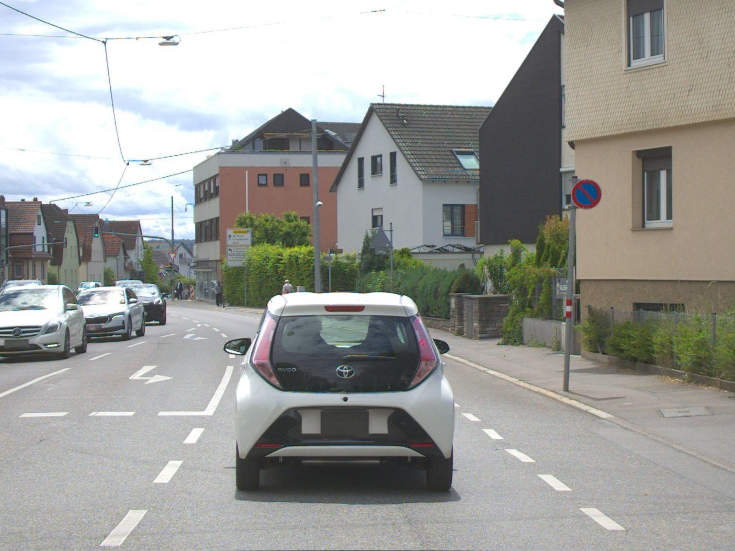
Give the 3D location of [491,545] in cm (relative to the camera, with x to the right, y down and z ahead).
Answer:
(71, 153, 897)

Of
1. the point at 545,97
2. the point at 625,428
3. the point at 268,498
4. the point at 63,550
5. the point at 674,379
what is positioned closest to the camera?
the point at 63,550

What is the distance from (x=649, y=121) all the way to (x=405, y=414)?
56.6 feet

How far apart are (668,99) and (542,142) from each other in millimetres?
28418

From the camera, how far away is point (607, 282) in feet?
93.8

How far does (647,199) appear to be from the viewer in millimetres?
27444

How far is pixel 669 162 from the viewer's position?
27.1 meters

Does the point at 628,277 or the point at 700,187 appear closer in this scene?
the point at 700,187

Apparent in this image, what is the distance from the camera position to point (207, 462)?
43.7 ft

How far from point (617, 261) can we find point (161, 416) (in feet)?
41.3

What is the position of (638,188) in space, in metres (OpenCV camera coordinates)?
(4.75, -1.51, 27.64)

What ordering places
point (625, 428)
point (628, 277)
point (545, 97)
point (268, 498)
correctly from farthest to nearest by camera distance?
point (545, 97) > point (628, 277) > point (625, 428) > point (268, 498)

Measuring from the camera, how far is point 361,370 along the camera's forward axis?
10.9 m

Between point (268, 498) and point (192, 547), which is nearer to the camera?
point (192, 547)

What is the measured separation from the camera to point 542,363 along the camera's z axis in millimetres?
29309

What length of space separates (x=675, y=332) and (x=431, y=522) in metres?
13.8

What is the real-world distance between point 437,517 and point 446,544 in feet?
4.46

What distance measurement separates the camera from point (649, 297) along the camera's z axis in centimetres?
2746

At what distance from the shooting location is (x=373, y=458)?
1081cm

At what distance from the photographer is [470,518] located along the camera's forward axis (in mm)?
10259

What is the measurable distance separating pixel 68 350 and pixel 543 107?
27.0m

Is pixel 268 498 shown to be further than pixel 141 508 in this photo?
Yes

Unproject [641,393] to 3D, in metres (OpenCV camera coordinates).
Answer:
(3.70, 1.58, 21.30)
